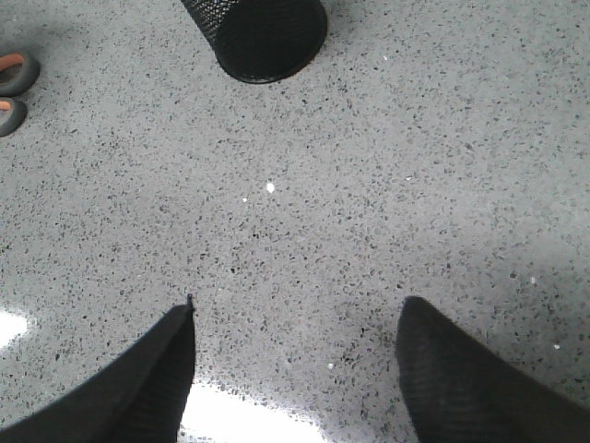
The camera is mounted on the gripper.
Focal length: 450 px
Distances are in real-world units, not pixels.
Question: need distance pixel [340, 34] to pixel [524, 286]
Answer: Close to 19.6 centimetres.

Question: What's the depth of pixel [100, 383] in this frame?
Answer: The depth is 7.9 centimetres.

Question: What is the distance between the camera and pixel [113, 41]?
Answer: Somewhere near 36.2 centimetres.

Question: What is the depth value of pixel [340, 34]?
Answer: Estimated at 30.8 centimetres.

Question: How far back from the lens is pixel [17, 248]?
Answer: I'd estimate 31.4 centimetres.

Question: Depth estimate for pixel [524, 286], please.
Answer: Depth: 22.5 centimetres.

